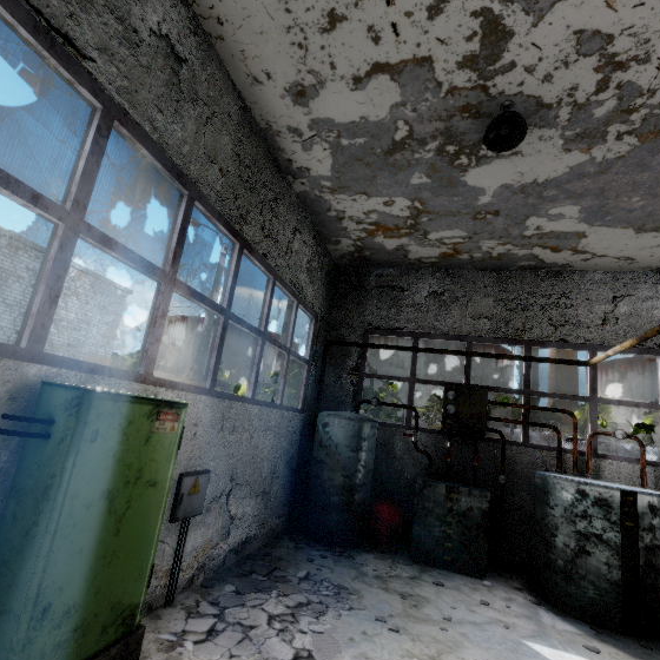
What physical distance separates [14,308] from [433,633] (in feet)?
97.3

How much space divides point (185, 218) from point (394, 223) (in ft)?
16.4

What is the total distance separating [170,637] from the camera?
3.95 metres

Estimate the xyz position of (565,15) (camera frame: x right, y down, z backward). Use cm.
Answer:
(242, -324, -404)

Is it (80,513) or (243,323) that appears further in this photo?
(243,323)

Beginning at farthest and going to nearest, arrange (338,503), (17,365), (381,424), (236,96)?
(381,424), (338,503), (236,96), (17,365)

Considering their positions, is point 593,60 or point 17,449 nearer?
point 17,449

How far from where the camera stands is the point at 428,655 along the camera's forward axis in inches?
175

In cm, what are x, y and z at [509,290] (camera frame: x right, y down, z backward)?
(446, -97, -957)

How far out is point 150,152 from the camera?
3.96m

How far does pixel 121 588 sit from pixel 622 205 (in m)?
9.01

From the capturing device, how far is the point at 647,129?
5237 mm

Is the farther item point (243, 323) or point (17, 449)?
point (243, 323)

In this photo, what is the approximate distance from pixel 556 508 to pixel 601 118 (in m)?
6.23

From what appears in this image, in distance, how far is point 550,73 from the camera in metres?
4.66

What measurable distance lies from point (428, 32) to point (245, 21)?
2123 millimetres

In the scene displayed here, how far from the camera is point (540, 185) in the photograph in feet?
21.6

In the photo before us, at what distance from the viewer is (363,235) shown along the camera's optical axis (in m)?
9.02

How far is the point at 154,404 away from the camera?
3.55m

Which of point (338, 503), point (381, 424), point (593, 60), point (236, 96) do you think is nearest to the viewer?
point (593, 60)

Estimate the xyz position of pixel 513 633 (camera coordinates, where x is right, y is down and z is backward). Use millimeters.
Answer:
(2579, 4295, -5331)

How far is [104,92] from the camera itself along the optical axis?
3.40 meters

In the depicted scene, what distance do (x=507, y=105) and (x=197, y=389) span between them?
558 cm
